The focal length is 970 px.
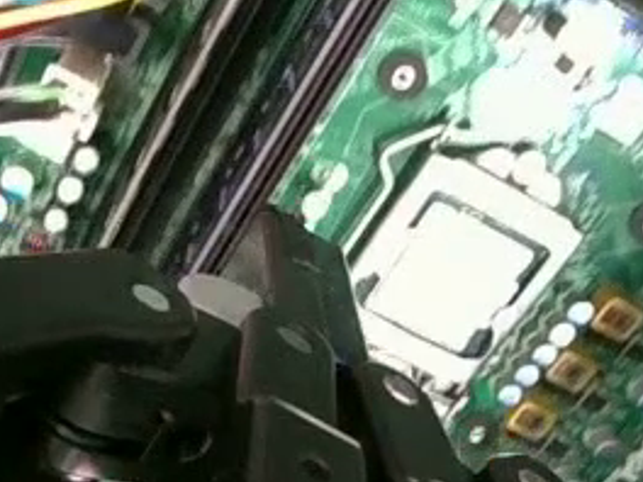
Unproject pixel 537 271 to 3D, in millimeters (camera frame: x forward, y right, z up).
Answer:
(252, 54, -8)

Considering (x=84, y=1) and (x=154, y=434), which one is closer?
(x=154, y=434)

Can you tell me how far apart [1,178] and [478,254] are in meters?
0.121

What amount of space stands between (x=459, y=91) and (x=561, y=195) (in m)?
0.038

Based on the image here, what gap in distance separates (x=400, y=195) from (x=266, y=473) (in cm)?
16.0

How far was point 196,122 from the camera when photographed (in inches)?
9.03

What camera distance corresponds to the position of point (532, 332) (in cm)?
26.1

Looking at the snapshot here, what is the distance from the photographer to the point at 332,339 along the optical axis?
13.8cm

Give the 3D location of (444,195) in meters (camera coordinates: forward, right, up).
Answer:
(0.244, 0.030, 0.011)

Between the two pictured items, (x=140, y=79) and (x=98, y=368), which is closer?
(x=98, y=368)

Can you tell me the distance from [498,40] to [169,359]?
0.145 meters

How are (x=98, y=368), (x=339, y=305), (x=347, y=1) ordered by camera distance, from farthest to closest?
1. (x=347, y=1)
2. (x=339, y=305)
3. (x=98, y=368)

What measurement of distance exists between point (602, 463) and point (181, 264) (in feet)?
0.450

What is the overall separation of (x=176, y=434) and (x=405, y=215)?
142 millimetres

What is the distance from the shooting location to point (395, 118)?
9.40 inches

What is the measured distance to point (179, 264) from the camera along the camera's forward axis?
0.803 ft

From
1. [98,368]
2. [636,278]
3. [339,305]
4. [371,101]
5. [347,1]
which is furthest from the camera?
[636,278]

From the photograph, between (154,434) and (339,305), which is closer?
(154,434)

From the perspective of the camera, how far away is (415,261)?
0.818ft

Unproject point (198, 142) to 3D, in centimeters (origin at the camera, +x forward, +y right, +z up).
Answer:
(23.2, -3.0, 2.3)

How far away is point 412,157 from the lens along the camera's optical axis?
24.2 cm

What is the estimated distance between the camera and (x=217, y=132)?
0.759 ft

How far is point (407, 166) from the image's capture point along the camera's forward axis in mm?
243
